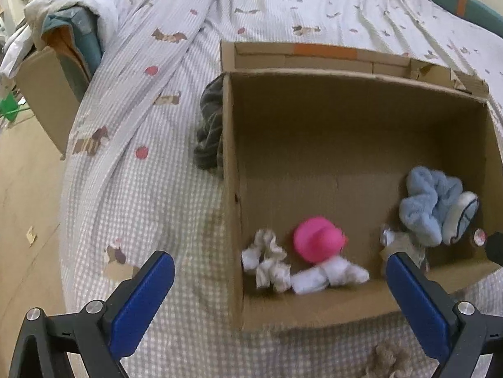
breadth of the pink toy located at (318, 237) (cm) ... 4.8
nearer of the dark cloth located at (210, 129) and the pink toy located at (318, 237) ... pink toy
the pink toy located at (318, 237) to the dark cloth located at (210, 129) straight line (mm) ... 173
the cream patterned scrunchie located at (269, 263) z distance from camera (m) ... 0.219
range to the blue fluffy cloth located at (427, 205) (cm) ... 24.5
